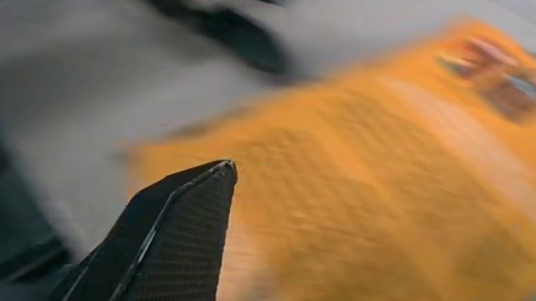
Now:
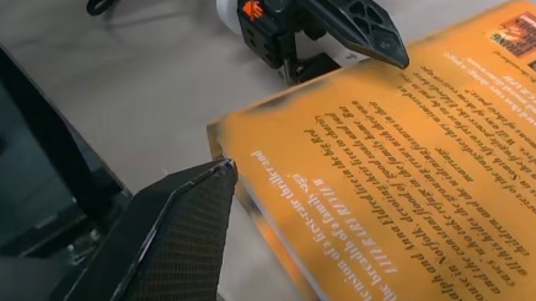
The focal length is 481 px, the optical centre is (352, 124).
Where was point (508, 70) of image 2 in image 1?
[450, 96]
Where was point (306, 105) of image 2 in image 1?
[225, 130]
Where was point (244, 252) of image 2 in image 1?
hidden
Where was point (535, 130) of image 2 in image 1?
[468, 161]
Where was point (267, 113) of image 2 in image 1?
[182, 138]
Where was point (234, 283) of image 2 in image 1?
out of view
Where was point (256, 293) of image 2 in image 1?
out of view
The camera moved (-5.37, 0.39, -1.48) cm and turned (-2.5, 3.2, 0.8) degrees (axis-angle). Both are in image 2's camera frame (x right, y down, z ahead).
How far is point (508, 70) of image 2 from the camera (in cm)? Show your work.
In image 1: (450, 96)
Lens distortion: small
Without the rotation = (450, 96) rotated by (2.5, -3.2, -0.8) degrees = (422, 74)
Shift in x = 422 - 508 = -86 px
Pixels from centre = 422 - 352 = 70 px
Depth = (focal length × move right - pixels from centre × move ahead) / shift = (481 × (-5.37) - 70 × (-1.48)) / (-86) = (-2582.97 - (-103.6)) / (-86) = -2479.37 / (-86) = 28.8 cm
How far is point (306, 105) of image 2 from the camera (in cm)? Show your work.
In image 1: (225, 130)
Lens distortion: small
Without the rotation = (225, 130) rotated by (2.5, -3.2, -0.8) degrees = (196, 111)
Shift in x = 196 - 306 = -110 px
Pixels from centre = 196 - 352 = -156 px
Depth = (focal length × move right - pixels from centre × move ahead) / shift = (481 × (-5.37) - (-156) × (-1.48)) / (-110) = (-2582.97 - 230.88) / (-110) = -2813.85 / (-110) = 25.6 cm
